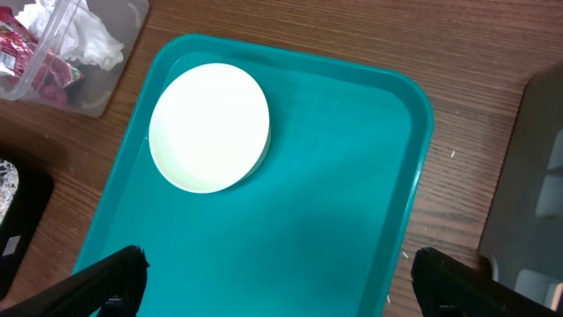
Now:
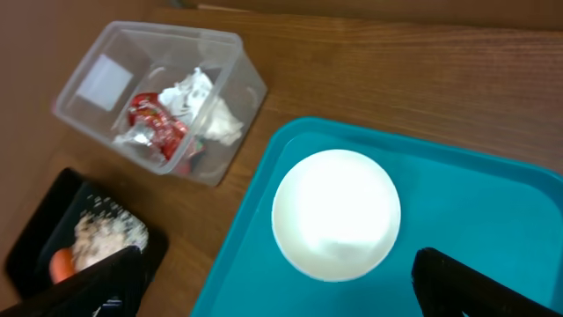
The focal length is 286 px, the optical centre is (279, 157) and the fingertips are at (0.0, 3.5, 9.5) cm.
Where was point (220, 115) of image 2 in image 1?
[96, 36]
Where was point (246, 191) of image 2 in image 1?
[130, 118]
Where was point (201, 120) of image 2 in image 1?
[60, 38]
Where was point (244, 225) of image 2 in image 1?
[131, 154]
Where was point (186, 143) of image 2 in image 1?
[35, 63]
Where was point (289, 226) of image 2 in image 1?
[163, 147]
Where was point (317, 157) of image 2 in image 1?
[191, 73]
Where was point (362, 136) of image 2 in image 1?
[246, 52]
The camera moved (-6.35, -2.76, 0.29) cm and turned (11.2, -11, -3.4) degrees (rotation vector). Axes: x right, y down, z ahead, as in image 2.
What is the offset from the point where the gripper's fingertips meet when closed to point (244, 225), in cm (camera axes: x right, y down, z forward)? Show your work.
In image 1: (131, 154)
Lens distortion: small
With the camera's turn undone = (131, 154) rotated by (-11.2, 11, 3.4) degrees = (192, 202)
Parallax in x = 192 - 244 = -52 px
Pixels from centre = 192 - 279 = -87 px
Depth = (focal length * move right - pixels from centre * move ahead) / parallax = (286 * (-6.35) - (-87) * 0.29) / (-52) = (-1816.1 - (-25.23)) / (-52) = -1790.87 / (-52) = 34.4 cm
Right of the camera = (x - centre x) * depth / focal length = (244 - 279) * 34.4 / 286 = -4.2 cm
Down from the camera = (y - centre y) * depth / focal length = (225 - 157) * 34.4 / 286 = 8.2 cm
Offset = (right, down, depth) - fingertips = (-4.2, 8.2, 34.4) - (0.0, 3.5, 9.5) = (-4.2, 4.7, 24.9) cm
If I closed now, would that point be between the fingertips? no
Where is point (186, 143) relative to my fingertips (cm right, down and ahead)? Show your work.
In image 1: (35, 63)
Lens distortion: small
With the camera's turn undone = (35, 63) rotated by (-11.2, 11, 3.4) degrees = (128, 119)
Parallax in x = 128 - 186 = -58 px
Pixels from centre = 128 - 279 = -151 px
Depth = (focal length * move right - pixels from centre * move ahead) / parallax = (286 * (-6.35) - (-151) * 0.29) / (-58) = (-1816.1 - (-43.79)) / (-58) = -1772.31 / (-58) = 30.6 cm
Right of the camera = (x - centre x) * depth / focal length = (186 - 279) * 30.6 / 286 = -10.0 cm
Down from the camera = (y - centre y) * depth / focal length = (143 - 157) * 30.6 / 286 = -1.5 cm
Offset = (right, down, depth) - fingertips = (-10.0, -1.5, 30.6) - (0.0, 3.5, 9.5) = (-10.0, -5.0, 21.1) cm
If I closed now, would that point be between the fingertips? no
